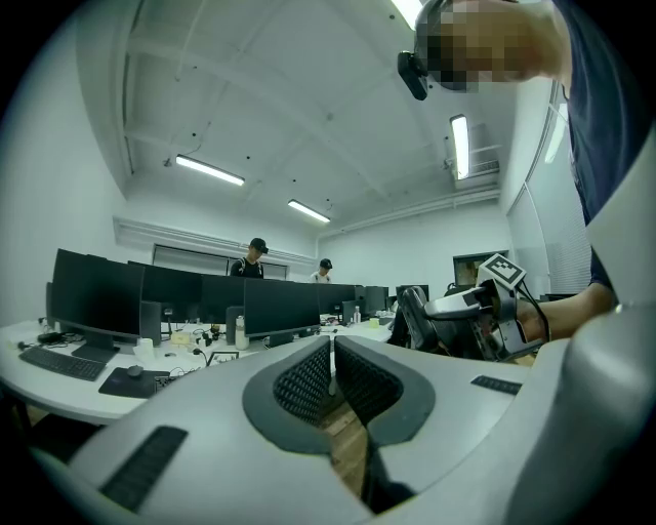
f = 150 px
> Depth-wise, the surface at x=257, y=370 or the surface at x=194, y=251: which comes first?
The surface at x=257, y=370 is closer to the camera.
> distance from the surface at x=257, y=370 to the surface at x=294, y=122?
Roughly 9.6 feet.
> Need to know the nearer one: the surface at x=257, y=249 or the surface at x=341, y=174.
The surface at x=257, y=249.
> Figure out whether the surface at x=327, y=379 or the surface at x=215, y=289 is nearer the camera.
the surface at x=327, y=379
